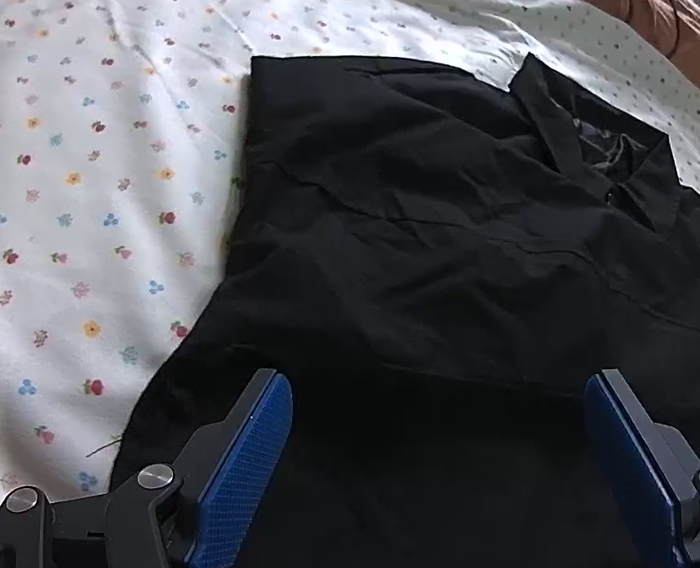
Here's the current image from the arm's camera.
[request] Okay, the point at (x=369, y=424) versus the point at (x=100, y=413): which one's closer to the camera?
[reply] point at (x=100, y=413)
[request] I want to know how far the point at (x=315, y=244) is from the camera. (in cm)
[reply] 20.8
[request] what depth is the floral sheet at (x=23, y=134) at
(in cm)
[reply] 20.4
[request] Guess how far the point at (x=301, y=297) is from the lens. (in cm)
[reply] 19.1
